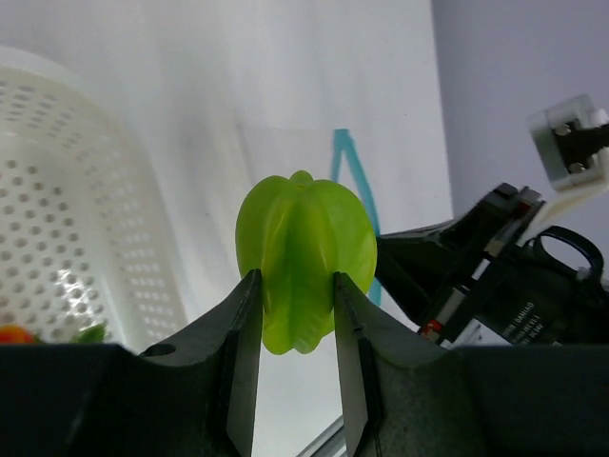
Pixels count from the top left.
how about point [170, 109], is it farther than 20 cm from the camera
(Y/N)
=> Y
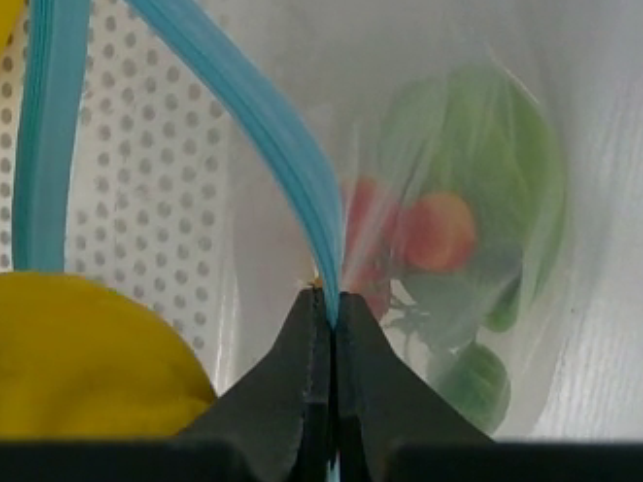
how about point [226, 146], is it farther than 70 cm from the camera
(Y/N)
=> N
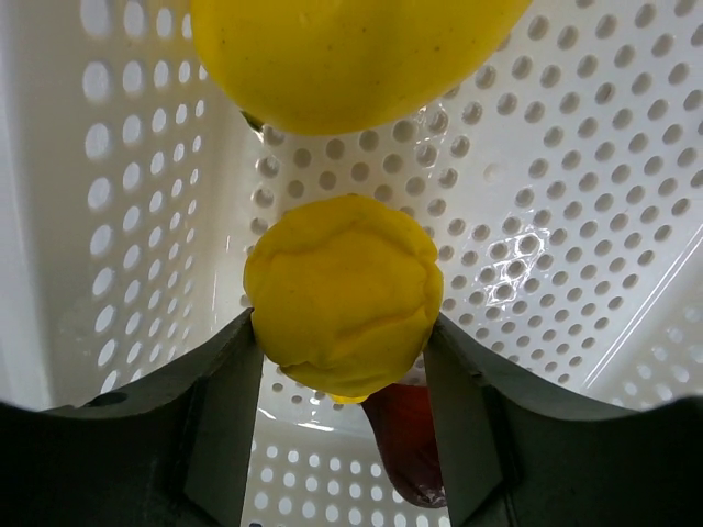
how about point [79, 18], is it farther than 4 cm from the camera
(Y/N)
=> Y
